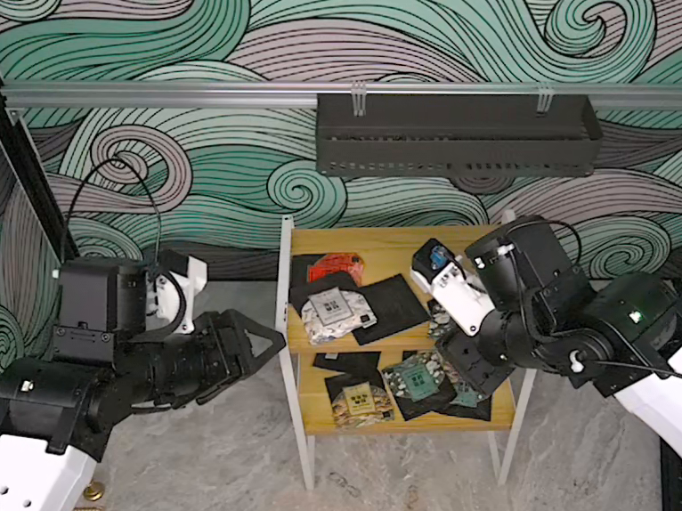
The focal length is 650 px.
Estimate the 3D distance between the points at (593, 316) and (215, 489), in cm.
68.6
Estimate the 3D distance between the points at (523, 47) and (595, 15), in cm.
10.1
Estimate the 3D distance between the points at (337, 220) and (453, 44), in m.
0.370
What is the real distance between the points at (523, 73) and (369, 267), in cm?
42.6
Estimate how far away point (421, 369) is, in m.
0.886
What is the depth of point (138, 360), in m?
0.548
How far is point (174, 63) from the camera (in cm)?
95.5
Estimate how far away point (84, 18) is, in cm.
90.8
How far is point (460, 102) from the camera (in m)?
0.968
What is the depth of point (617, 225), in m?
1.189
